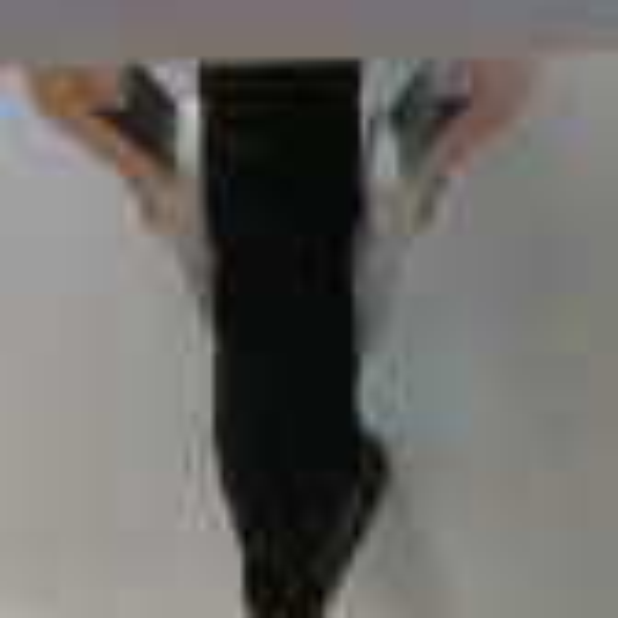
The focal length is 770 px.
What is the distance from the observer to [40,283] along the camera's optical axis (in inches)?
11.43

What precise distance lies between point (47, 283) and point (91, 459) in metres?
0.07

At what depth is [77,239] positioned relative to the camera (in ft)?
0.95

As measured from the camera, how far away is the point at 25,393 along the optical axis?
294 mm

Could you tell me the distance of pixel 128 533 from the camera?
296 millimetres

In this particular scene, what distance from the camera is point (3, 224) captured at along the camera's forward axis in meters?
0.29

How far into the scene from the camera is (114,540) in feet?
0.97

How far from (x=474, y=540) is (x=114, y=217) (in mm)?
180

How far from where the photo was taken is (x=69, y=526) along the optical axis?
0.30 m

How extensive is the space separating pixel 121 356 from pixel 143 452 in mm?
37

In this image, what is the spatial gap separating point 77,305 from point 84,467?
6.2 centimetres

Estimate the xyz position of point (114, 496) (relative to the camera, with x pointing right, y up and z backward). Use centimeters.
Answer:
(-7.7, -7.1, -29.5)

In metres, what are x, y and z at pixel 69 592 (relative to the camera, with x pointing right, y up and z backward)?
(-0.094, -0.108, -0.299)

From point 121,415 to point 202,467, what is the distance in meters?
0.04

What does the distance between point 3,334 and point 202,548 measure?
0.11 m

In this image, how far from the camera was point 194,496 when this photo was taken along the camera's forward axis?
0.29m

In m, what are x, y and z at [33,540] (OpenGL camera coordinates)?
(-0.108, -0.088, -0.298)

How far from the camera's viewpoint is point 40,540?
298mm
